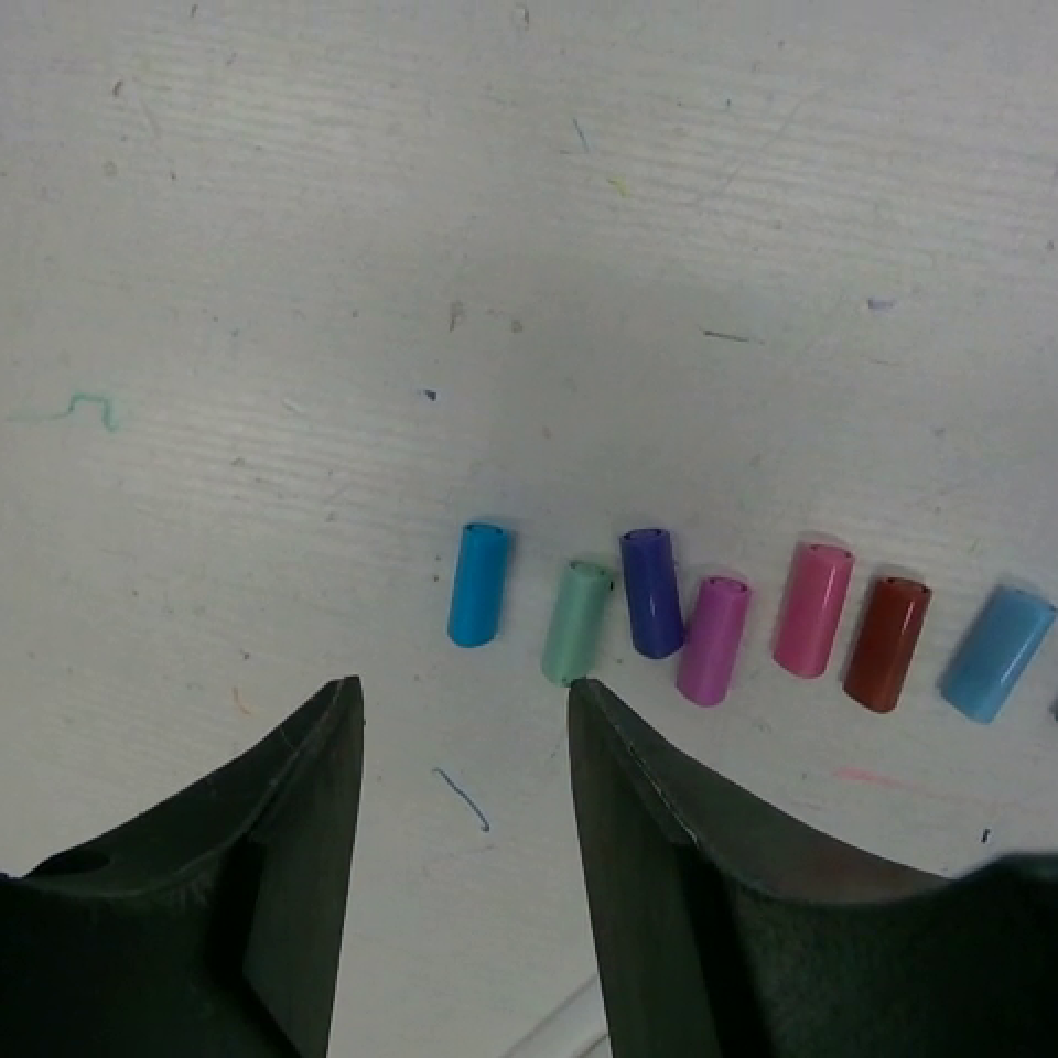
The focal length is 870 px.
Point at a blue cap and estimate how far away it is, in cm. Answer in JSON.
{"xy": [1006, 638], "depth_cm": 19.5}
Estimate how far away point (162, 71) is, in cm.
20.7
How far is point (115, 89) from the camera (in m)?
0.211
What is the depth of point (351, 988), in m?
0.280
